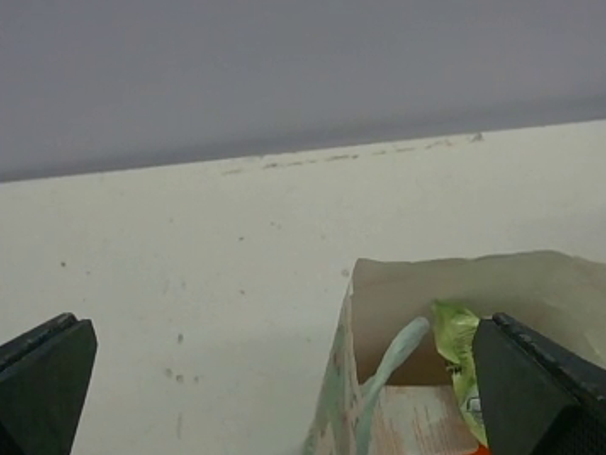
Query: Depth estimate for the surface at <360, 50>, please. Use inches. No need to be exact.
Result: 25 inches.
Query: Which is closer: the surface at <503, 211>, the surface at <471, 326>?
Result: The surface at <471, 326>.
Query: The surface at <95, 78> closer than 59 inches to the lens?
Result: Yep.
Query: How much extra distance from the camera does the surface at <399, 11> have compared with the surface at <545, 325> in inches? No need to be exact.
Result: 9 inches.
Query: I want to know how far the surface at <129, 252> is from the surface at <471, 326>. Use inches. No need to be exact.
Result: 15 inches.
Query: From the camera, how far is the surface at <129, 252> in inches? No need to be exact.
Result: 25 inches.
